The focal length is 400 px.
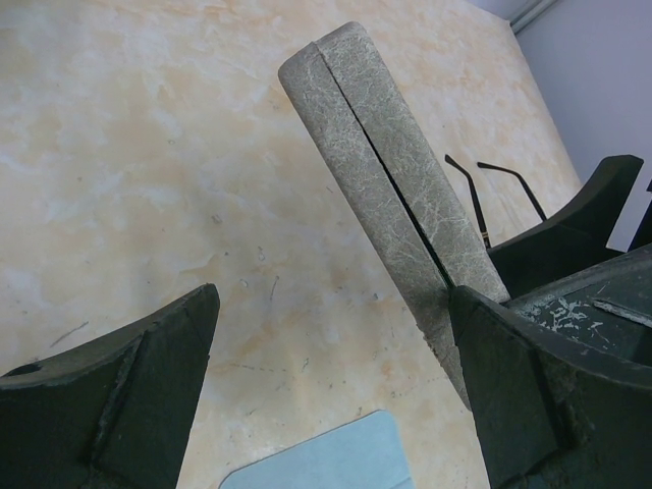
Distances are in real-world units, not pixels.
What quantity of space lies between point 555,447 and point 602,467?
0.45 inches

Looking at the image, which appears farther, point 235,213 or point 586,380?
point 235,213

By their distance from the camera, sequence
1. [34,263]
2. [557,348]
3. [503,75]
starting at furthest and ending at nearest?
[503,75] → [34,263] → [557,348]

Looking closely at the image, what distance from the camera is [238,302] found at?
0.259m

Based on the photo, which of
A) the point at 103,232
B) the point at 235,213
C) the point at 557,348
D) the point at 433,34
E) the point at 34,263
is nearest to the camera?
the point at 557,348

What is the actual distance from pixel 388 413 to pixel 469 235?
0.647 ft

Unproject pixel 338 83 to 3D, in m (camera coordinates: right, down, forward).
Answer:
(0.003, -0.055, 0.134)

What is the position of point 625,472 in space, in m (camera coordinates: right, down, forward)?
(0.047, 0.036, 0.063)

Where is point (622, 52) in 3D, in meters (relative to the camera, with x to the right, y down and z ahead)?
(0.470, -0.310, 0.634)

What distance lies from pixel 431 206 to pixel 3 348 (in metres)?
0.207

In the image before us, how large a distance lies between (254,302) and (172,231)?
0.069m

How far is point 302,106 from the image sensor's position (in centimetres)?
13.7

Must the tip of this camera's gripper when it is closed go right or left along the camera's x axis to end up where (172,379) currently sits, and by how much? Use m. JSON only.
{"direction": "left", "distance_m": 0.045}

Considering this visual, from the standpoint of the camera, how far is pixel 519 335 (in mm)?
95

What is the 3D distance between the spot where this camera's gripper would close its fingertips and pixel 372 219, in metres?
0.032

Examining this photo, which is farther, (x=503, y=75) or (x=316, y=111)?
(x=503, y=75)

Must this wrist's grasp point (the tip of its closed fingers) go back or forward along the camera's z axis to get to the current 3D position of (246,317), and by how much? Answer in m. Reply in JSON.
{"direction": "forward", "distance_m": 0.109}

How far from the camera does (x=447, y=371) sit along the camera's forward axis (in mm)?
159

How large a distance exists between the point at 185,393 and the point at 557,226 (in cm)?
19.9

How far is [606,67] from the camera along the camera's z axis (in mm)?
651

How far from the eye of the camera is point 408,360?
0.321 meters

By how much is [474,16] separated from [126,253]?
666 millimetres

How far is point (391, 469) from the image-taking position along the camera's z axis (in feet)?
0.916

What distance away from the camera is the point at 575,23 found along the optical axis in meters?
0.686

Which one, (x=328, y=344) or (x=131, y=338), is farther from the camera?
(x=328, y=344)

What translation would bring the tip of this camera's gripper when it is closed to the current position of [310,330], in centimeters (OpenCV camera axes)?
(-1.6, 4.1, 13.2)

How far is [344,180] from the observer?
142 millimetres
